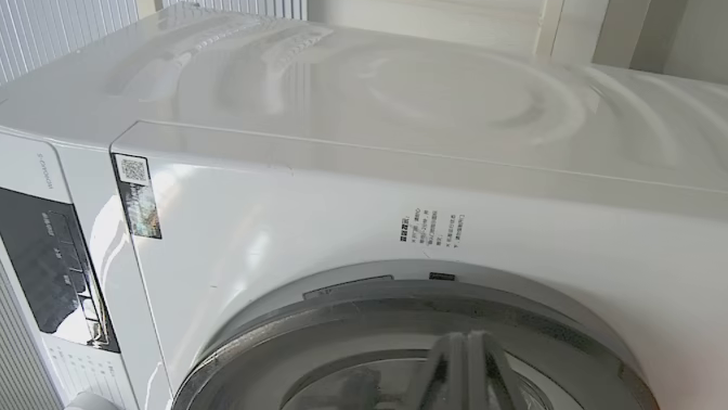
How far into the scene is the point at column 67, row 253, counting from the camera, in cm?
The camera is 46.2 cm from the point at column 67, row 253.

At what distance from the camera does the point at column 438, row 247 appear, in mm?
Depth: 404 mm.

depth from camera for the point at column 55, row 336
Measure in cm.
Roughly 52.3 cm from the viewpoint.

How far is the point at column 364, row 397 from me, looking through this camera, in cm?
About 50.3 cm from the camera.

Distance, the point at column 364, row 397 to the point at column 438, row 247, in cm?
Just about 19.1 cm.

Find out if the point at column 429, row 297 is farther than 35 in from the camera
No.

